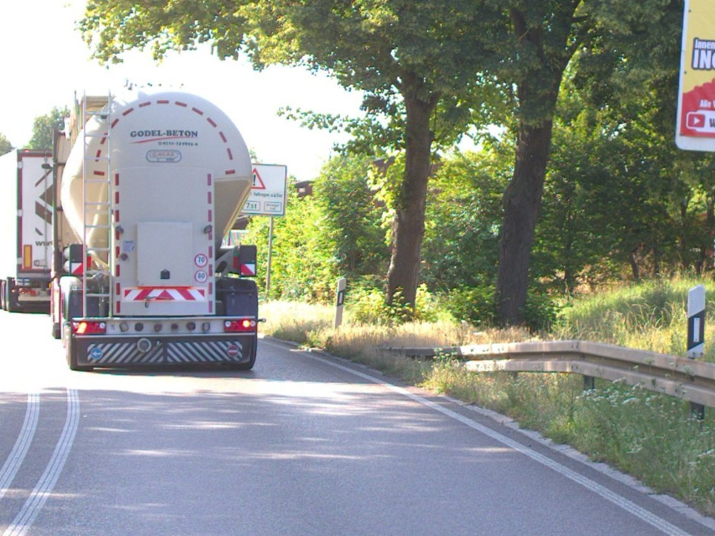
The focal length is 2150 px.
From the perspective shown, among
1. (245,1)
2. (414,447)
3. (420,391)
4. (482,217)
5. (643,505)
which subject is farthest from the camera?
(482,217)

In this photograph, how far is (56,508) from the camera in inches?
521

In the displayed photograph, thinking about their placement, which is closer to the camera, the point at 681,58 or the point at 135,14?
the point at 681,58

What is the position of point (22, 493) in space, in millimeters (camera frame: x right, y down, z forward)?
(-2195, 1466, 14091)

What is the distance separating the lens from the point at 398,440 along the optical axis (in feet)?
60.0

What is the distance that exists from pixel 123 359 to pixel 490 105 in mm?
11084

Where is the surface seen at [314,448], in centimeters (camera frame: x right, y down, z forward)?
(-35, 146, 1748)

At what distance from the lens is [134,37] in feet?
120

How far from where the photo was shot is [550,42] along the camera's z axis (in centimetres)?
3331

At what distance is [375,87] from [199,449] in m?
13.5

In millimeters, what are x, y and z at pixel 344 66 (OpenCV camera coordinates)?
(-173, -2826, 30413)

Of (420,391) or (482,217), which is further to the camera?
(482,217)

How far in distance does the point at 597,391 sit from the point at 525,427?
4.08 ft

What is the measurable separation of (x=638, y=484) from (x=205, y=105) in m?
14.8

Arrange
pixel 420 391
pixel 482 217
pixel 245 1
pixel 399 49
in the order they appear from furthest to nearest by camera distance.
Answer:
pixel 482 217 > pixel 245 1 > pixel 399 49 > pixel 420 391

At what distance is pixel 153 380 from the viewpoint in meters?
26.3

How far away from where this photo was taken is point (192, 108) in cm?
2842

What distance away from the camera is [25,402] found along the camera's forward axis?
22.5 metres

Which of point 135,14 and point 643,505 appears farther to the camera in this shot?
point 135,14

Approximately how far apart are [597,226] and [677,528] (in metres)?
36.9

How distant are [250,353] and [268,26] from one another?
25.5 feet

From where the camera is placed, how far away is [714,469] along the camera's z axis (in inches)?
551

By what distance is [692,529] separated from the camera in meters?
12.5
